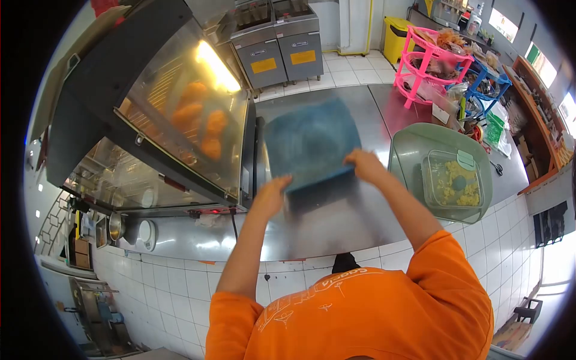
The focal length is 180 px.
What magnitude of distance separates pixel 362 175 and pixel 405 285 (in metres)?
0.290

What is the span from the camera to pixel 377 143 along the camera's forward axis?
688 mm

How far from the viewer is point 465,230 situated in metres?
1.141

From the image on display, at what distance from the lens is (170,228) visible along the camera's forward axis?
1208 mm

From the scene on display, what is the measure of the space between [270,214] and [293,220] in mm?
308

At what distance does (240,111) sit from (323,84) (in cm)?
168.7

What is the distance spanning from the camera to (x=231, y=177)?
517mm

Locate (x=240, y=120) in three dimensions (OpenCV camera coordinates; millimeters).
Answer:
(-228, -203, 590)

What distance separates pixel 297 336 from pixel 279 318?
48mm

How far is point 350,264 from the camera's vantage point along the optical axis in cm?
113.2

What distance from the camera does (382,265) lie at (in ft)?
3.912

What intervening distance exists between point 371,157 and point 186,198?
760 mm

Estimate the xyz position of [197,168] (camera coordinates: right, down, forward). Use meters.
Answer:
(-0.250, -0.023, 0.373)

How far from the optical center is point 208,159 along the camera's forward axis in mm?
405

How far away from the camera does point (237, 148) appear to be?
0.559 meters

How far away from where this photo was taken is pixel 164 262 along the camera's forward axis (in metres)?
1.432

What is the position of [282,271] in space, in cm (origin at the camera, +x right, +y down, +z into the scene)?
(-18.1, 72.6, 129.8)

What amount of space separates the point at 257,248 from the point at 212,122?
1.276ft
